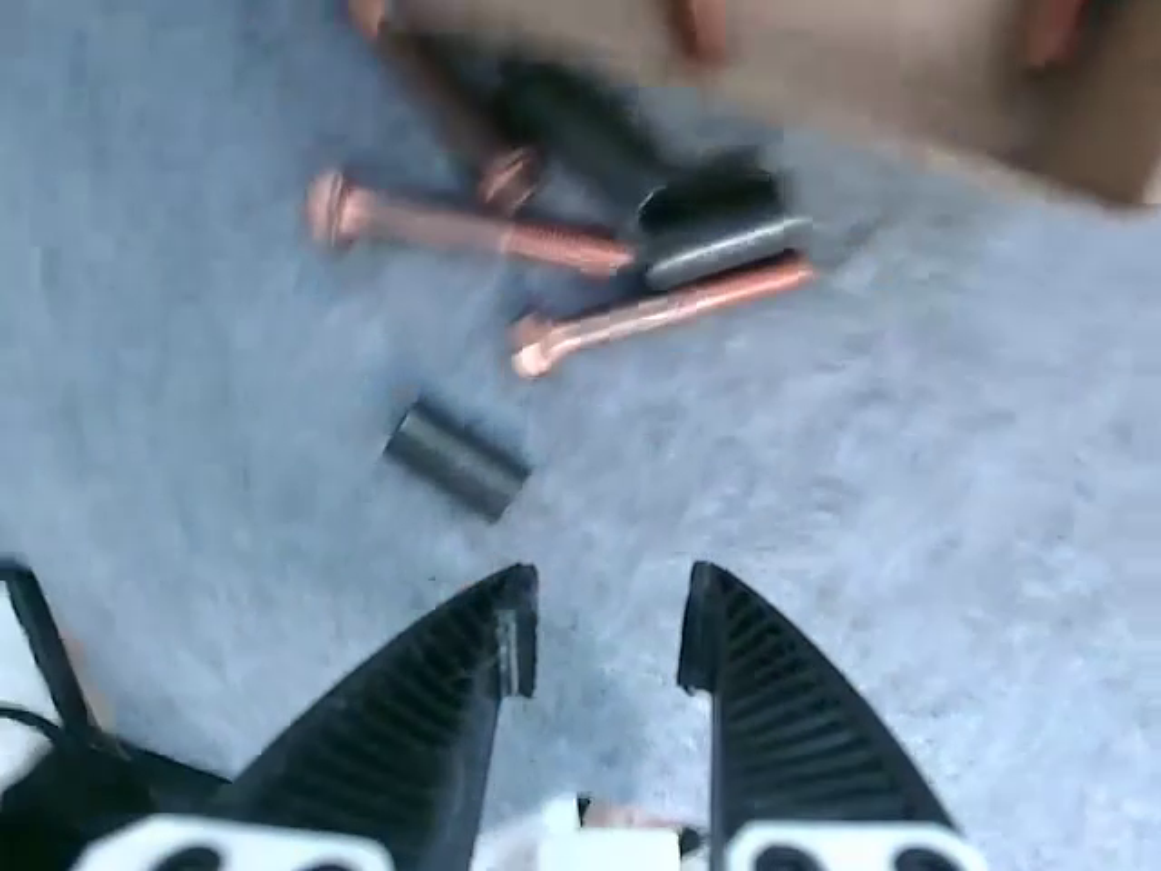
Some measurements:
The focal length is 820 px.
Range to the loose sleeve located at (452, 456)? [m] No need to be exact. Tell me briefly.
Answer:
Along the camera's viewing axis, the loose sleeve located at (452, 456) is 0.20 m out.
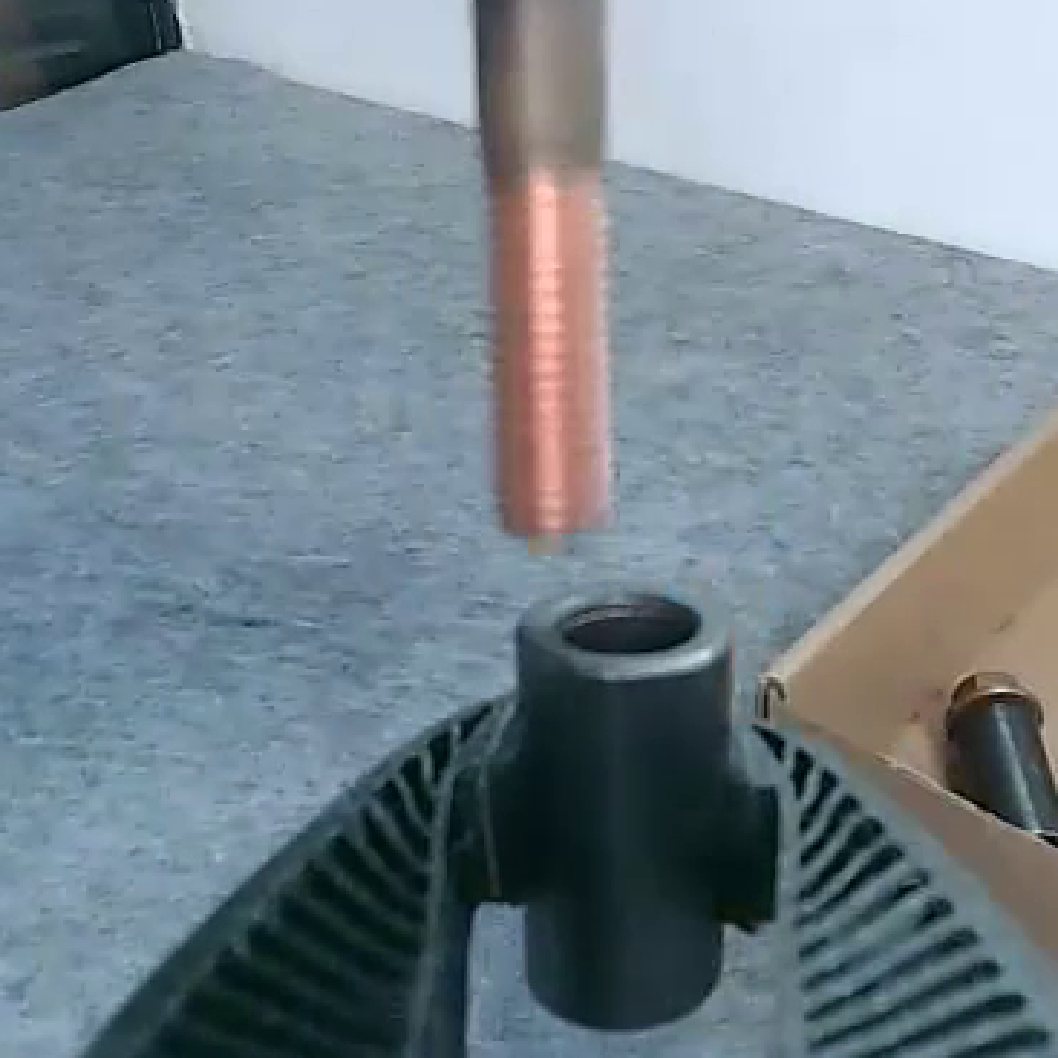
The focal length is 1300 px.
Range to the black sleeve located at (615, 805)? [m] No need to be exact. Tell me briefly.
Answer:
Along the camera's viewing axis, the black sleeve located at (615, 805) is 0.11 m out.
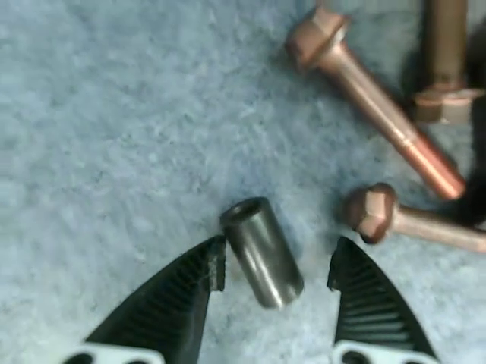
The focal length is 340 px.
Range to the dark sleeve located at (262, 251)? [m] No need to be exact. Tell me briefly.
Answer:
Along the camera's viewing axis, the dark sleeve located at (262, 251) is 0.11 m out.
